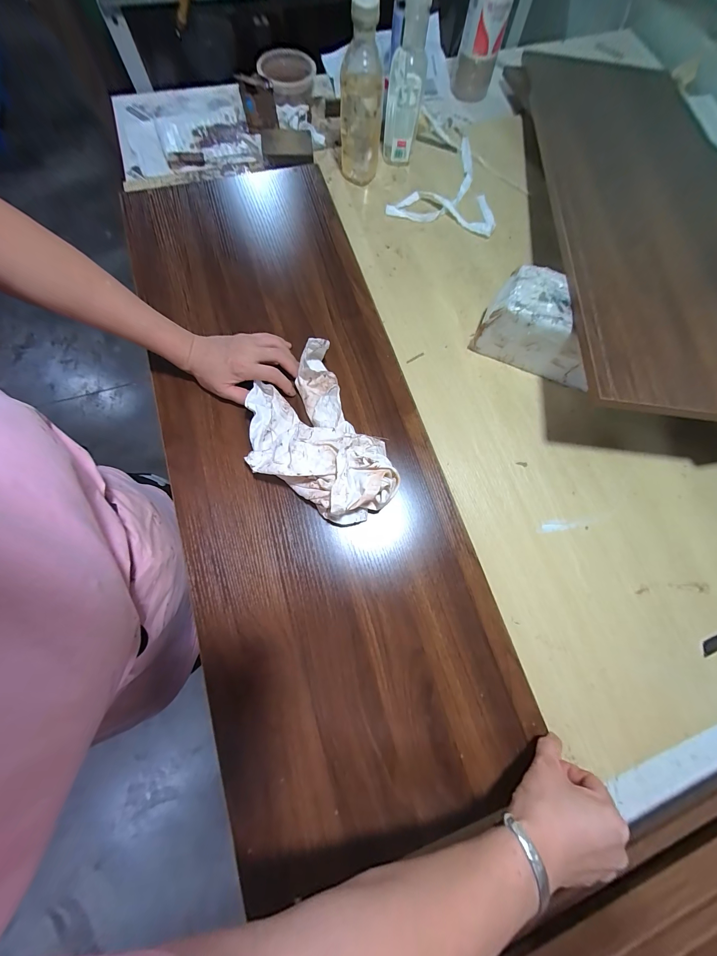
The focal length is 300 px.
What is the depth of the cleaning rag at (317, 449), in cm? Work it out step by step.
Edges: (305, 344), (391, 500)
Physical size ≈ 23.0 cm
Size in pixels = √((391 − 305)² + (500 − 344)²) = 178 px
Depth = focal length × physical size / size in pixels = 300 × 23.0 / 178 = 38.8 cm
